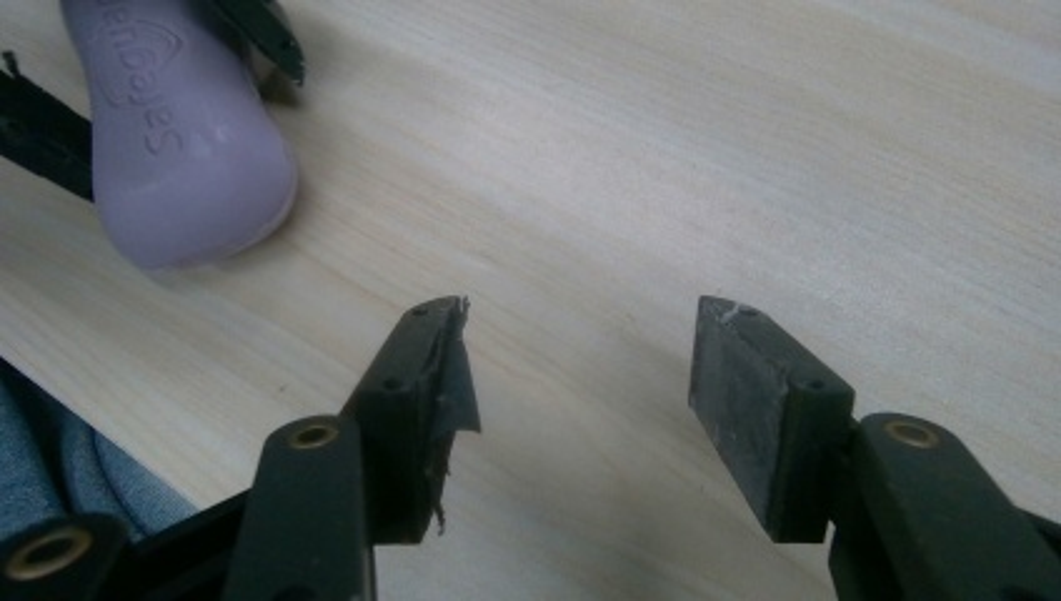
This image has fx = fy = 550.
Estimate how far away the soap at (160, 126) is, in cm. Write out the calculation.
Real size ≈ 3.8 cm
Opposite edges: (94, 138), (261, 108)
Size in pixels = sqrt((261 - 94)^2 + (138 - 108)^2) = 170 px
Distance from the camera = focal length * real size / size in pixels = 550 * 3.8 / 170 = 12.3 cm
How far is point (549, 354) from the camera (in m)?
0.136
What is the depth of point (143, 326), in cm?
15.6
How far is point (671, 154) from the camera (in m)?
0.138
